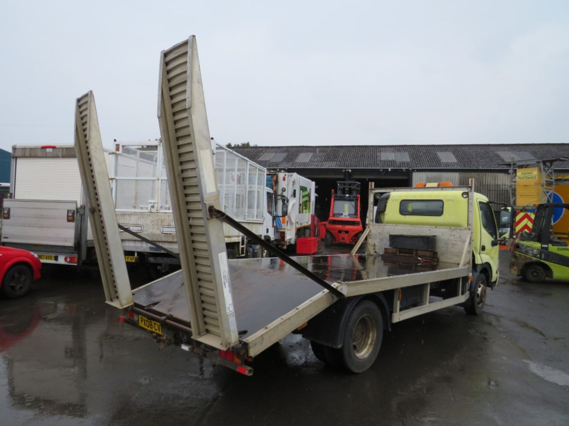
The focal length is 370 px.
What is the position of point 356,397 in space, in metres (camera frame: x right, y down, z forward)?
(0.69, 1.79, 3.58)

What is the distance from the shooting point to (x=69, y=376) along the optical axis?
393 cm

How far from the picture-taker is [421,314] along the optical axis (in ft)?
20.9

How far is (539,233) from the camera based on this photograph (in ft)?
32.6

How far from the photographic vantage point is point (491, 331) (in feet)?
18.9

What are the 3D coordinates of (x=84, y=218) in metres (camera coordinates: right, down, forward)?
(-4.14, 0.12, 7.65)

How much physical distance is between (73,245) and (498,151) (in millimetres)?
29148

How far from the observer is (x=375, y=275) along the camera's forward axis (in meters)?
4.55

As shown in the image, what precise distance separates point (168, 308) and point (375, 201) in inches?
550

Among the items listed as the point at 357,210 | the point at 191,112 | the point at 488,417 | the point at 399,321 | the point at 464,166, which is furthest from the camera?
the point at 464,166

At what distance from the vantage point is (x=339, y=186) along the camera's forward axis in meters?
19.0

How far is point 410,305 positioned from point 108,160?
729 cm

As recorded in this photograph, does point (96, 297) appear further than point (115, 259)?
Yes

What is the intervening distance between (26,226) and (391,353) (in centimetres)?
778

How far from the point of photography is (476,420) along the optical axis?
3.28 metres

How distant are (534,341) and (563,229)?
8173 millimetres

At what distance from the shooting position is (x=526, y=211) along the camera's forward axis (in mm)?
12055

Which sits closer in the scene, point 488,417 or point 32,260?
point 488,417

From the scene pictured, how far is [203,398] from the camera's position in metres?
3.52

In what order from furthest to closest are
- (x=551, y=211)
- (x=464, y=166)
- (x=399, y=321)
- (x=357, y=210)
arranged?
(x=464, y=166), (x=357, y=210), (x=551, y=211), (x=399, y=321)

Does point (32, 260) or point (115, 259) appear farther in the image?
point (32, 260)

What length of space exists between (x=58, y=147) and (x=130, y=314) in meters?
7.17

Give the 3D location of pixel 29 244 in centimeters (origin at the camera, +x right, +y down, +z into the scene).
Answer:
(-548, 67, 795)
